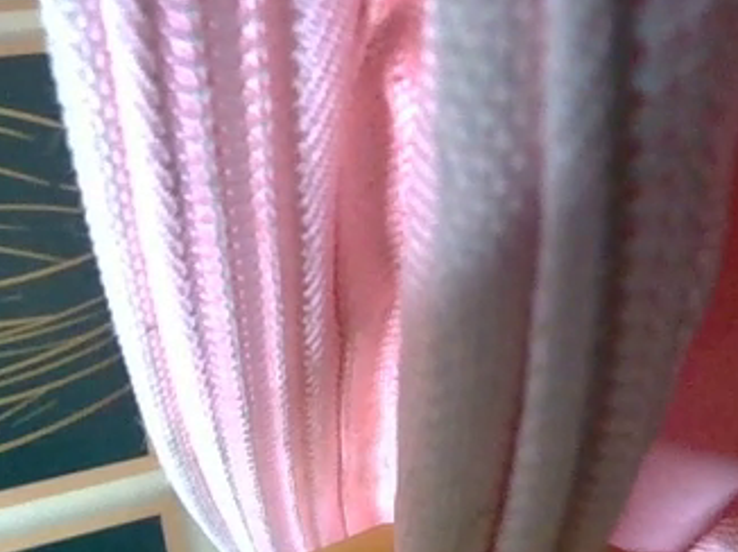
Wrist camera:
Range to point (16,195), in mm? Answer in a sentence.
Along the camera's viewing axis, point (16,195) is 656 mm out.

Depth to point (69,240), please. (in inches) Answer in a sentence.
In this image, the depth of point (69,240) is roughly 26.0 in.

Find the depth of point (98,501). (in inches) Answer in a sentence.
The z-distance from the camera to point (98,501) is 25.6 in.

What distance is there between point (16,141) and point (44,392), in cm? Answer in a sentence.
The segment joining point (16,141) and point (44,392) has a length of 18.2 cm.

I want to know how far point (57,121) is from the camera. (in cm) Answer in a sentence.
The range from the camera to point (57,121) is 66.8 cm.

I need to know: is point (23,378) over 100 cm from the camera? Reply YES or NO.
NO

